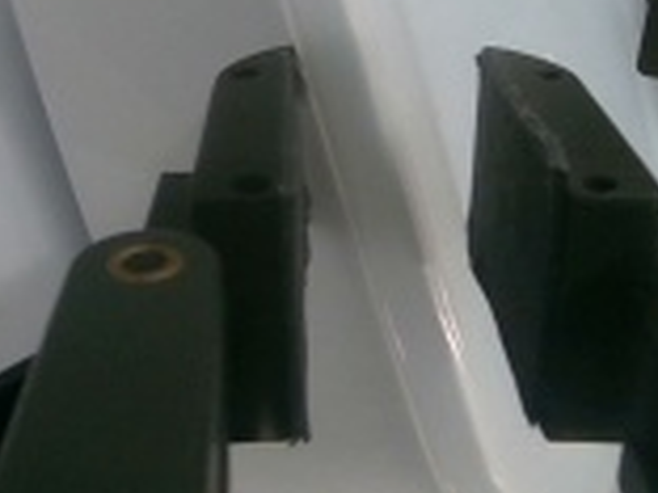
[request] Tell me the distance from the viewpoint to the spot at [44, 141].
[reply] 145 millimeters.
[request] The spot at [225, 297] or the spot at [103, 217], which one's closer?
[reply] The spot at [225, 297].
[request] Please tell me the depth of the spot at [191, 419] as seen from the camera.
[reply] 58 millimeters.
